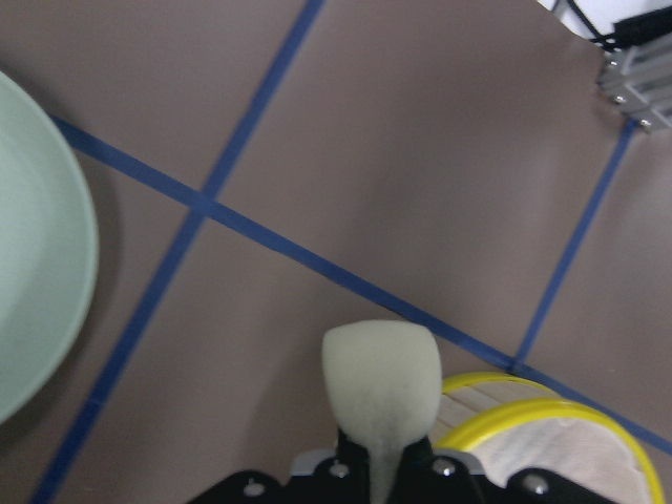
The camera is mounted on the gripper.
Prompt: Point [208, 276] is how far from the camera? No need to be exact.
Response: 0.27 meters

Prompt: State how much farther from the camera point [625, 270] is than point [424, 353]. No need to be exact.
Response: 0.21 meters

Prompt: From this vantage point, how far off is point [95, 365]? No need to be exact.
Response: 0.25 meters

Prompt: How far away from the viewer does point [249, 443] sit? No need to be exact.
Response: 0.28 meters

Prompt: What's the z-distance of point [479, 116] from the camera? No need to be exact.
Response: 0.33 meters

Prompt: Does the gap between the lens and point [286, 67] exceed 0.1 meters?
Response: Yes

